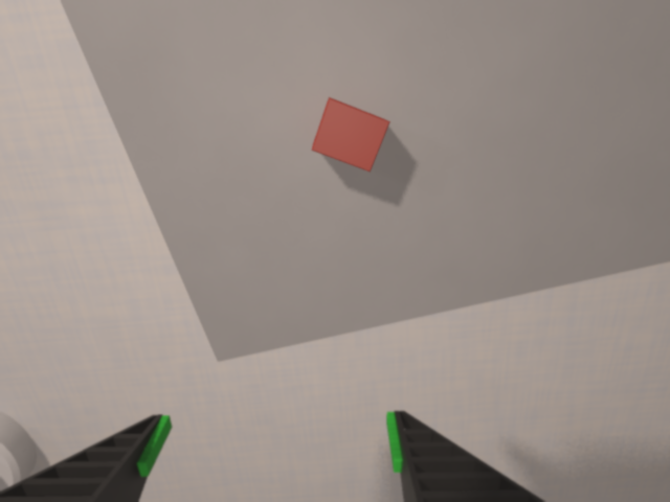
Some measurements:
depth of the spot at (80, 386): 28 centimetres
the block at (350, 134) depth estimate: 20 centimetres
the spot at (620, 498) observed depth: 34 centimetres
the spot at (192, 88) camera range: 21 centimetres
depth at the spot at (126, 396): 29 centimetres
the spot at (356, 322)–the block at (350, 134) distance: 13 centimetres
